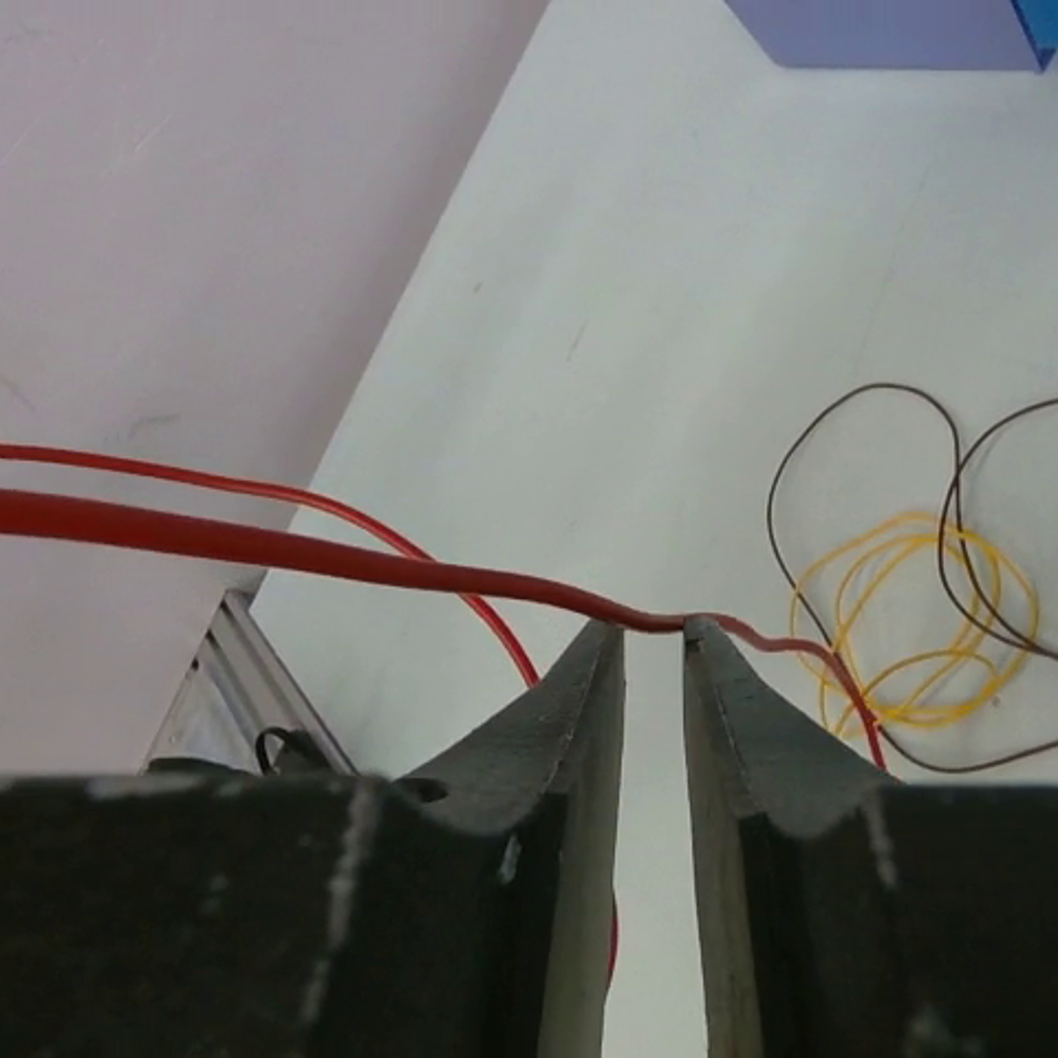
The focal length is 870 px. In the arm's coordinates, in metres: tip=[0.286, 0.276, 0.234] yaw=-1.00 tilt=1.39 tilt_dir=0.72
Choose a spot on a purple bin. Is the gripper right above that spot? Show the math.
Purple bin: at (836, 34)
Where the gripper would land: (1049, 787)
Error right in the picture ≈ -0.017 m
Error up in the picture ≈ 0.366 m
Picture right, in the arm's axes = (cos(yaw), sin(yaw)) = (cos(-1.00), sin(-1.00)) = (0.540, -0.841)
Picture up, in the arm's axes = (-sin(yaw), cos(yaw)) = (0.841, 0.540)
Move = error right · picture right + error up · picture up = -0.017 · (0.540, -0.841) + 0.366 · (0.841, 0.540) = (0.299, 0.212) m
Goal = tip + move = (0.286, 0.276) + (0.299, 0.212) = (0.585, 0.488) m
Distance to move = √(0.299² + 0.212²) = 0.367 m
Lined up (within 0.02 m)? 0.367 ≥ 0.02, so no
